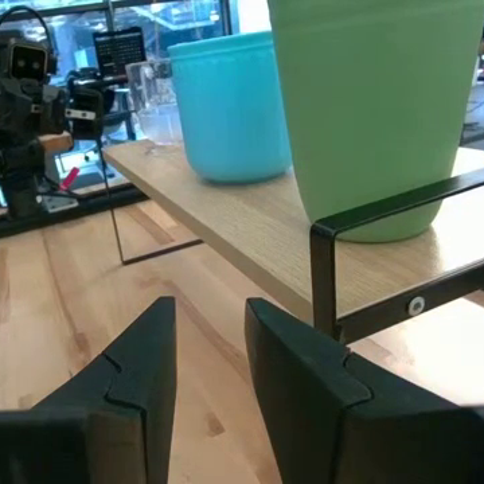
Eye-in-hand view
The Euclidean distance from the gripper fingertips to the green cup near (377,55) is 110 mm.
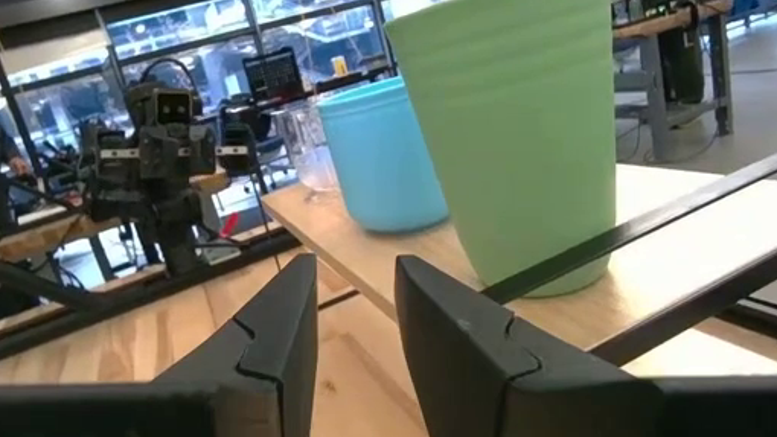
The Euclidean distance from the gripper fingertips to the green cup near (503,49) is 102 mm.
